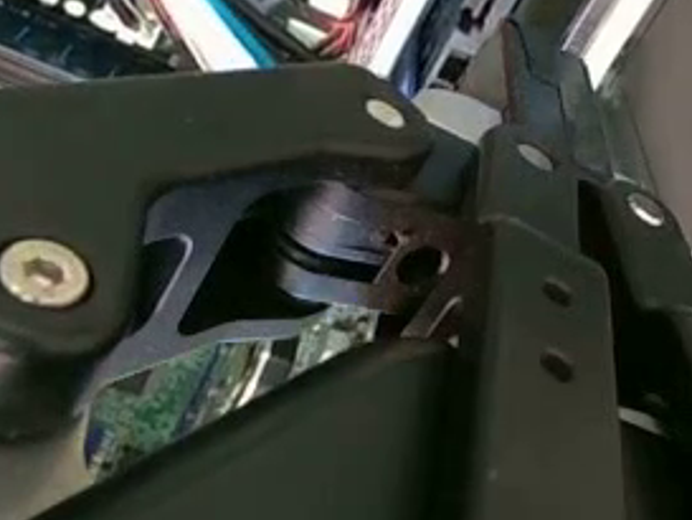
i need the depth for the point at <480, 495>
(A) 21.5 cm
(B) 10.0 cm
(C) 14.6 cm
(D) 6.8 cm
D
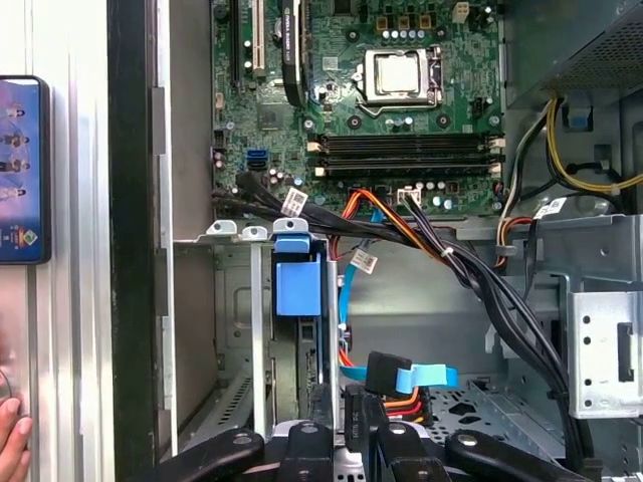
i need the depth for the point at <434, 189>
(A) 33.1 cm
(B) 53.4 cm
A
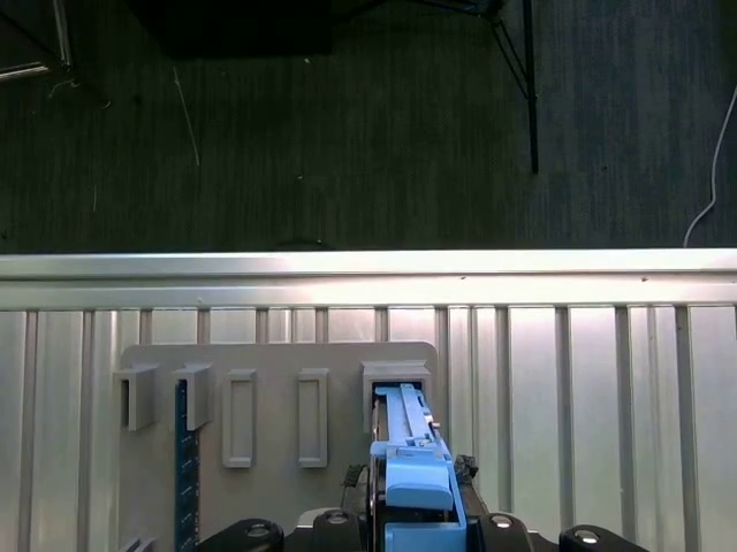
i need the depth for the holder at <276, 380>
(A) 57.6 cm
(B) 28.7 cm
B
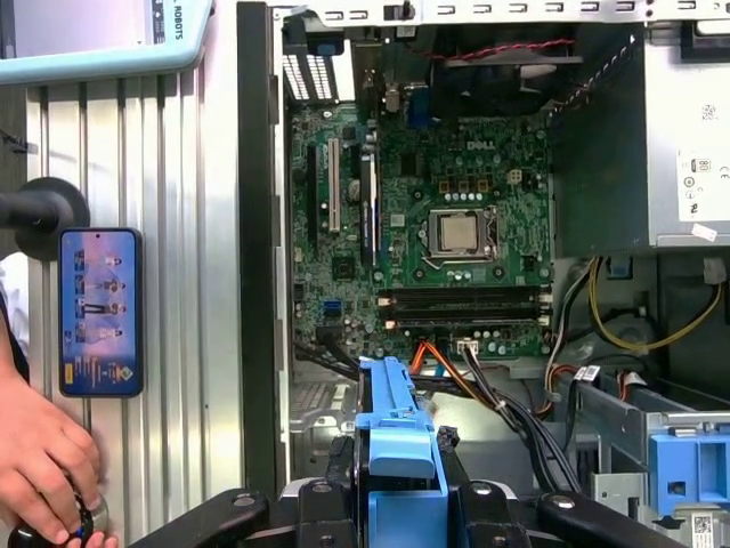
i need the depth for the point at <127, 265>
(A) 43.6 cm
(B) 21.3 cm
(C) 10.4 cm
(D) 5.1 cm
A
